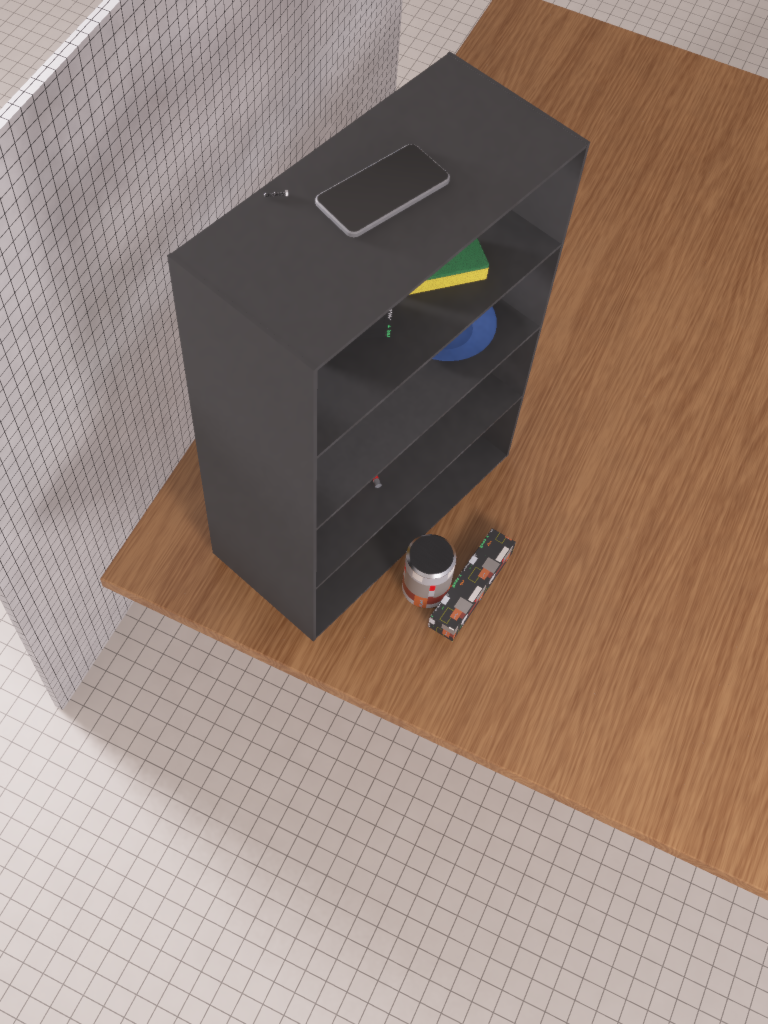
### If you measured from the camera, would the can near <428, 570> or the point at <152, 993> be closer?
The can near <428, 570>

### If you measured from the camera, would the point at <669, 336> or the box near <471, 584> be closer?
The box near <471, 584>

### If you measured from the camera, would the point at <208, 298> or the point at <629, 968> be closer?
The point at <208, 298>

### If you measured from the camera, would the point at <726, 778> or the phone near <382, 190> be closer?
The phone near <382, 190>

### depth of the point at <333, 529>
Approximately 5.6 ft

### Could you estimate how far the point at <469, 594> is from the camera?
Approximately 6.0 ft

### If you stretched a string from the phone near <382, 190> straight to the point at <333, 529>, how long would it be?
Approximately 1.8 ft

